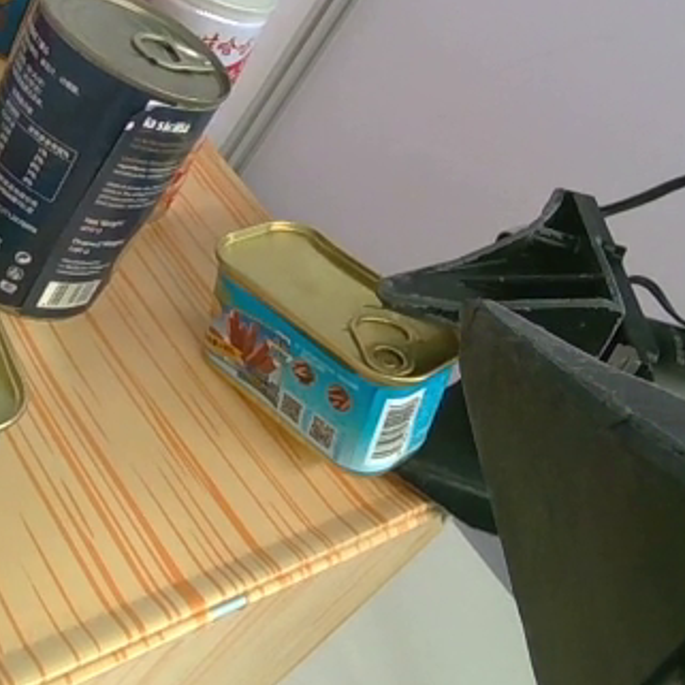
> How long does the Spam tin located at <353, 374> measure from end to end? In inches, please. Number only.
3.7
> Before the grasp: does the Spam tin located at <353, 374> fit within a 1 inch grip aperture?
no
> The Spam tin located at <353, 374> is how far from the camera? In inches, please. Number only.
11.1
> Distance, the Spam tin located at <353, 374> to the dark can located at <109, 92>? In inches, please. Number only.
4.9
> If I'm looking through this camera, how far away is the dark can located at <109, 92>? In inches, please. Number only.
10.5
